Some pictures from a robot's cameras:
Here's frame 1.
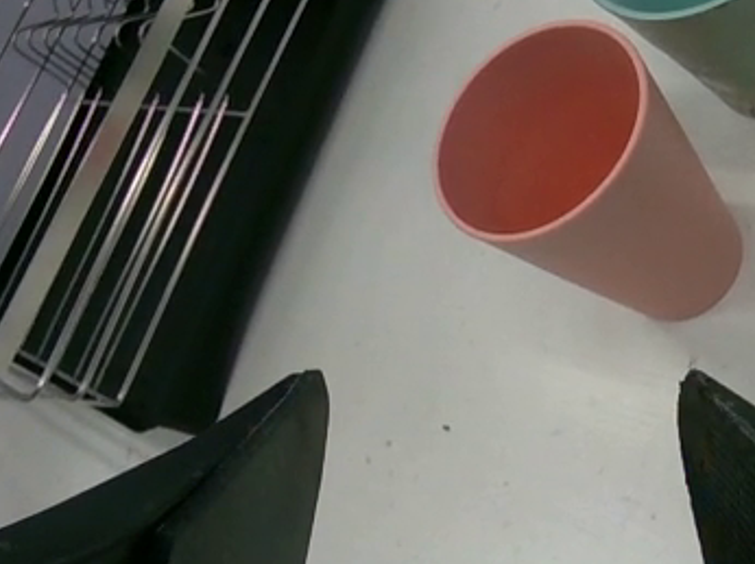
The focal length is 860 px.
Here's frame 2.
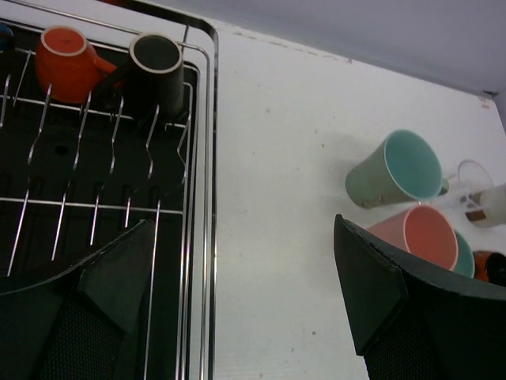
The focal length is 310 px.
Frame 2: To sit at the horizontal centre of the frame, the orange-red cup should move right.
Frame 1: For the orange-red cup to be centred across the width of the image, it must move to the left.
